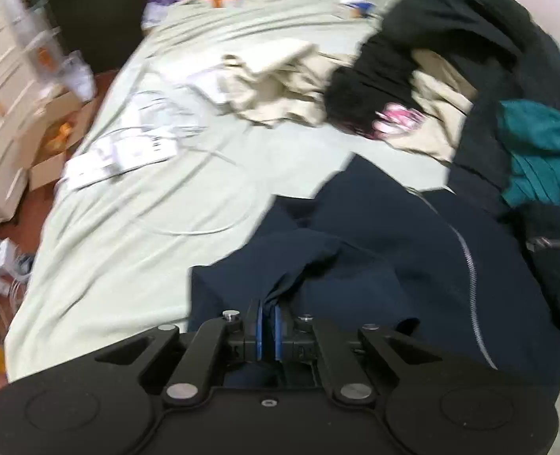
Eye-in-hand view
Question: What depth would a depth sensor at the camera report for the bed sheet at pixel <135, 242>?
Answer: The depth is 0.408 m.

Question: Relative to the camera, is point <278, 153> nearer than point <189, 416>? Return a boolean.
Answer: False

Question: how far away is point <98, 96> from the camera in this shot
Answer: Point <98, 96> sits about 1.474 m away.

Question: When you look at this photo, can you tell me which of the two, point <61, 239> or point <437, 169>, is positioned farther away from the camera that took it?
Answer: My answer is point <437, 169>.

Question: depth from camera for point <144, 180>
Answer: Point <144, 180> sits about 0.460 m away.

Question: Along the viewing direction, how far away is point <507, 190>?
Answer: Close to 0.416 m.

